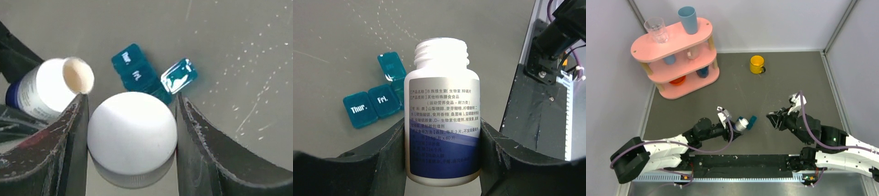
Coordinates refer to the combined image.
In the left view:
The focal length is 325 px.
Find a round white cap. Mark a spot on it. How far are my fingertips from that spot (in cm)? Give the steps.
Where the fingertips would meet: at (136, 102), depth ≈ 14.9 cm
Round white cap: at (131, 120), depth ≈ 13.6 cm
Ahead = object depth − fingertip depth = 13.6 − 14.9 = -1.3 cm
Right of the fingertips ≈ -0.2 cm
Down from the fingertips ≈ 0.6 cm
Total distance = √(ahead² + right² + down²) = √((-1.3)² + (-0.2)² + 0.6²) = 1.4 cm
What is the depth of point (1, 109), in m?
0.276
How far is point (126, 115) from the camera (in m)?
0.138
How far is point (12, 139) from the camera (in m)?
0.300
